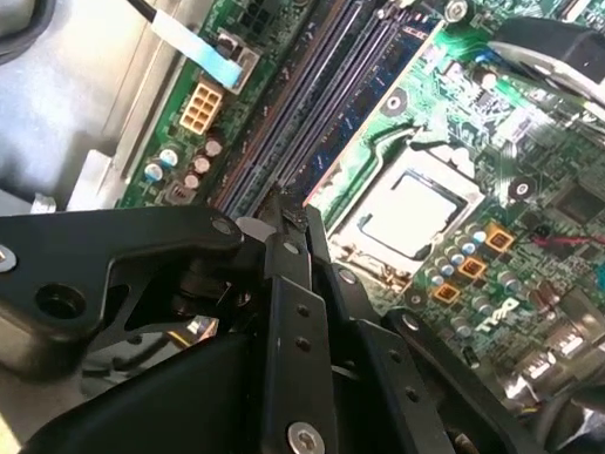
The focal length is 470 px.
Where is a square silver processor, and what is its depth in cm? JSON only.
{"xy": [419, 203], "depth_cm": 21.1}
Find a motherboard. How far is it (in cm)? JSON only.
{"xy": [470, 158], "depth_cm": 20.4}
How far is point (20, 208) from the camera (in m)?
0.217
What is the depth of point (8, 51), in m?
0.187
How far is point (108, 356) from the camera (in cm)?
28.0
